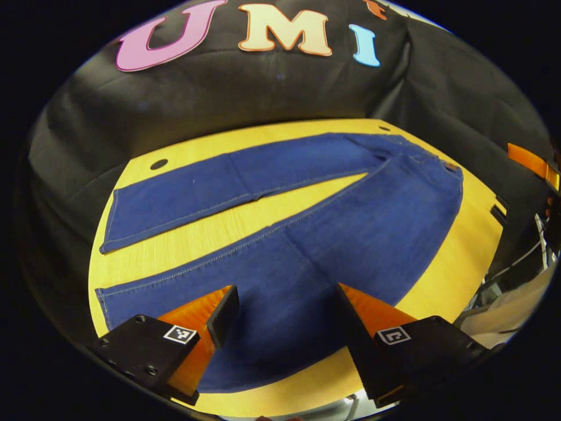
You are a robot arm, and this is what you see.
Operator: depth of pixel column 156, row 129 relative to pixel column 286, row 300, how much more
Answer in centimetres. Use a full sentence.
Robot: The additional distance from the camera to pixel column 156, row 129, beyond pixel column 286, row 300, is 26.4 cm.
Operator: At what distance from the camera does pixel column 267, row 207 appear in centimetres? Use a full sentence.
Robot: The distance from the camera to pixel column 267, row 207 is 27.4 cm.
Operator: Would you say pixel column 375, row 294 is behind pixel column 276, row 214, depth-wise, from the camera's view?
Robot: Nope.
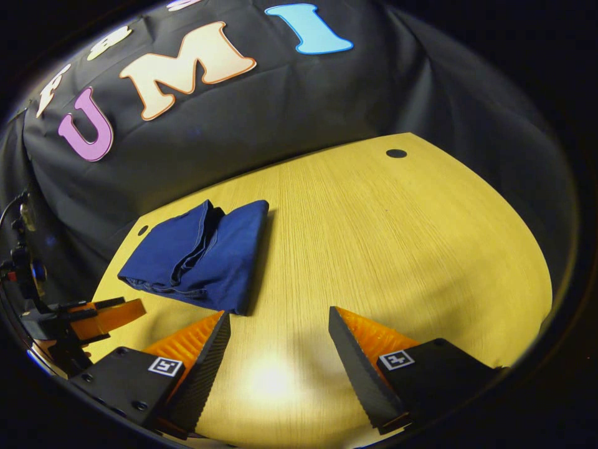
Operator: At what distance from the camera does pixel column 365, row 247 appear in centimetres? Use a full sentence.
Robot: The distance from the camera to pixel column 365, row 247 is 27.0 cm.
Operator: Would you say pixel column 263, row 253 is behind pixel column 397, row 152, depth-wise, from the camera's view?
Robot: Nope.
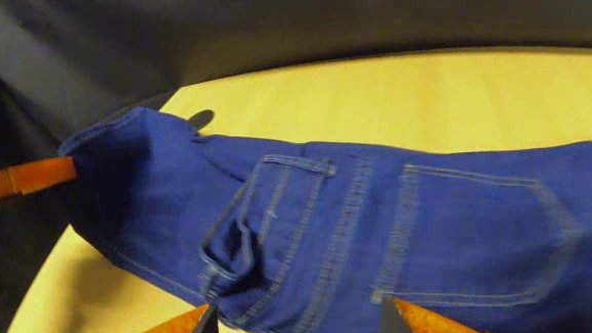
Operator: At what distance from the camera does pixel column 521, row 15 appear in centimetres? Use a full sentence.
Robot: The distance from the camera to pixel column 521, row 15 is 31.5 cm.
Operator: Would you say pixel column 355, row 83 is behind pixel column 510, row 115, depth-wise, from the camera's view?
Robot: Yep.
